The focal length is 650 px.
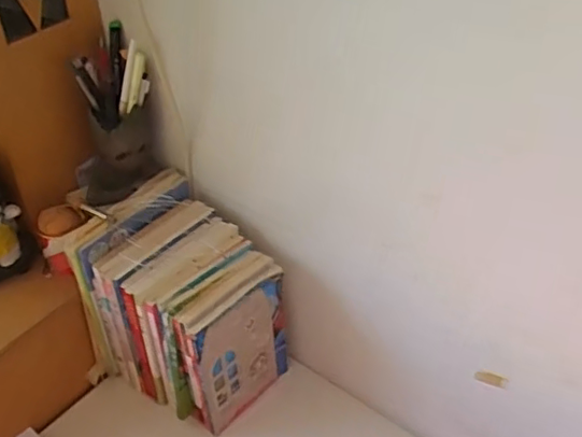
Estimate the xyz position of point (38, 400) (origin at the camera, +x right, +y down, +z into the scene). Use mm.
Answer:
(-350, 252, 867)

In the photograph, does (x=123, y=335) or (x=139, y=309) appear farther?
(x=123, y=335)

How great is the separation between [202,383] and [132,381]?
0.170 m

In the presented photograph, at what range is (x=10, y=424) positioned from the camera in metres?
0.839

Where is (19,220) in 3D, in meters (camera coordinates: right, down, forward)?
(-0.386, 0.003, 0.884)

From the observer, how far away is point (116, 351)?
2.966 ft

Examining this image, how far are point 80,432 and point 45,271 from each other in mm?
232

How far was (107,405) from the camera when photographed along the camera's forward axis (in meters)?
0.919

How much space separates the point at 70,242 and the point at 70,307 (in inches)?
4.20

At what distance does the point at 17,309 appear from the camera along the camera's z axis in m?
0.824

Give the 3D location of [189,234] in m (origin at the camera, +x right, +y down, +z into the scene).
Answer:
(-0.135, 0.021, 0.838)

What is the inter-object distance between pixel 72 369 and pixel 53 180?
10.61 inches

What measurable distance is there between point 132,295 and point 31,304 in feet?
0.523

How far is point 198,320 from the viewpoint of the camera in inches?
30.00

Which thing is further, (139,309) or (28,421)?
(28,421)

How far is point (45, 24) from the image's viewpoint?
0.778 meters

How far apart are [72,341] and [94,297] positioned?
85mm

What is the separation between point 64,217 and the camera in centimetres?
85.0

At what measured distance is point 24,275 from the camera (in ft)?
2.860

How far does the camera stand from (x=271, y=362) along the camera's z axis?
907 mm
